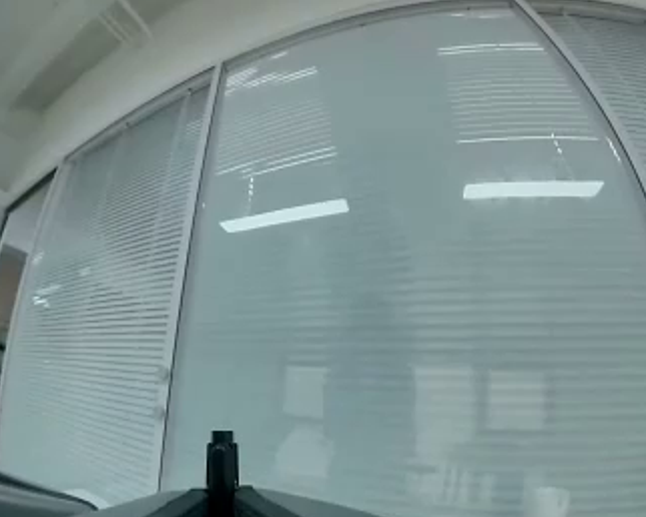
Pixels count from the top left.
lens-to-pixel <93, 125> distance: 133.2 centimetres
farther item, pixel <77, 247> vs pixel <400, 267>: Pixel <77, 247>
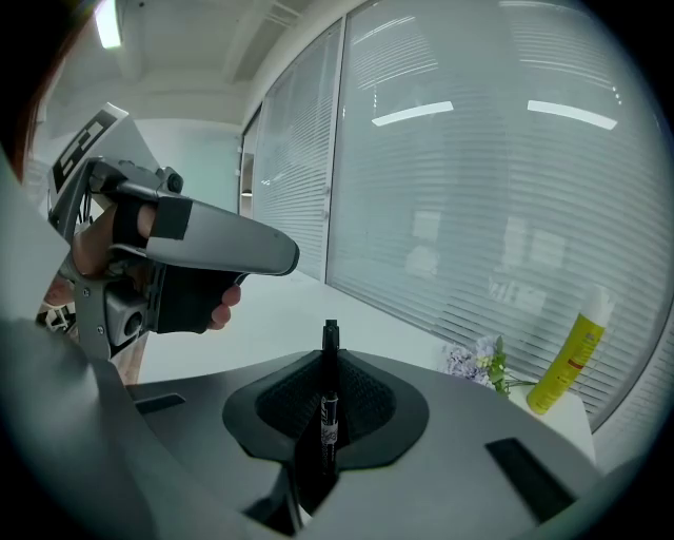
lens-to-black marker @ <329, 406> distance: 9.2 centimetres
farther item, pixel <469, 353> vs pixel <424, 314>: Pixel <424, 314>
